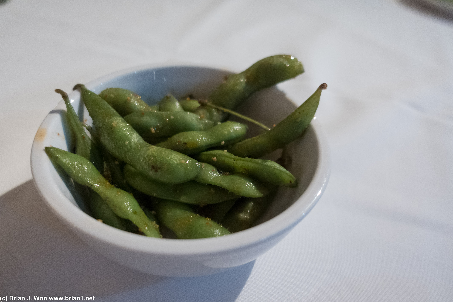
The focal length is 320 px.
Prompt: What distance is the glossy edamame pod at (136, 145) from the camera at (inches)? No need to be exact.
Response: 5 in

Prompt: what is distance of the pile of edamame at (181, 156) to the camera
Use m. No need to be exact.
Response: 0.13 m

